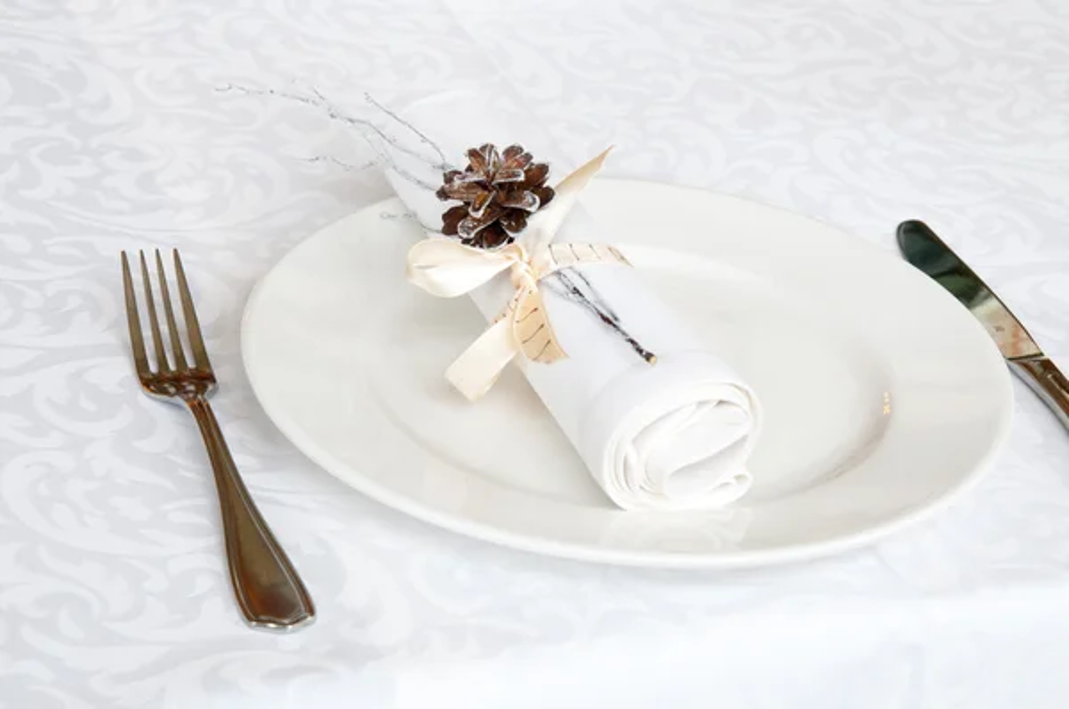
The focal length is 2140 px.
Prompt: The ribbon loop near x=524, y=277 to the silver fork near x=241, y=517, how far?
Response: ~12.5 cm

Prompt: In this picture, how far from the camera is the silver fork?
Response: I'd estimate 62.2 cm.

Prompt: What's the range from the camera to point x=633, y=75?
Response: That's 96.4 cm.

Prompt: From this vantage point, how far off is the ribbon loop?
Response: It's 68.3 cm away.

